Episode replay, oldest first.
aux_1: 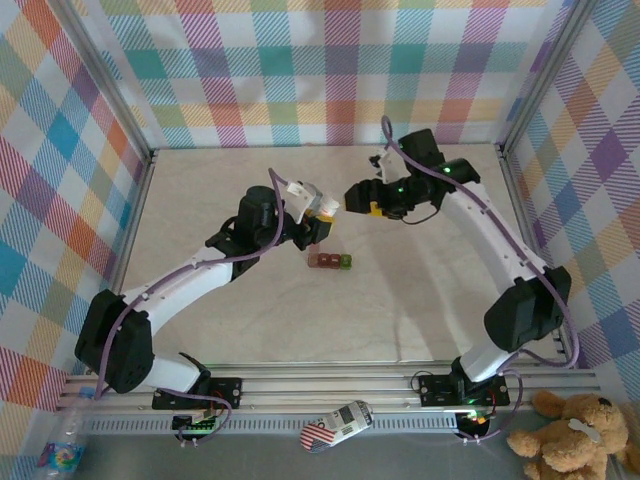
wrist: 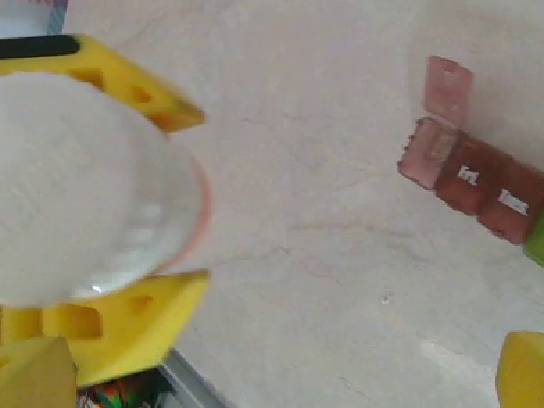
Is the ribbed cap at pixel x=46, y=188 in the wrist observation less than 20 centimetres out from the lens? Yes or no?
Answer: Yes.
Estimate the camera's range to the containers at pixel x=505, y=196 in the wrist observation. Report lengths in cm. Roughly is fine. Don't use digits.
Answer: Twenty-nine centimetres.
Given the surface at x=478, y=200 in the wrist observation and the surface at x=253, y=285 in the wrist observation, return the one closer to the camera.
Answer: The surface at x=478, y=200 in the wrist observation.
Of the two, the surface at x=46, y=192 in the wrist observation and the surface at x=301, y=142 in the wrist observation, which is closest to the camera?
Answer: The surface at x=46, y=192 in the wrist observation.
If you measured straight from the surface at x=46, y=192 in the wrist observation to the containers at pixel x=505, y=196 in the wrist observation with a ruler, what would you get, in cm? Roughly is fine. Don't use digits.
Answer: Twenty-five centimetres.
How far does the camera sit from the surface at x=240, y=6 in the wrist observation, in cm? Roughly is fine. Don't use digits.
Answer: Forty-five centimetres.
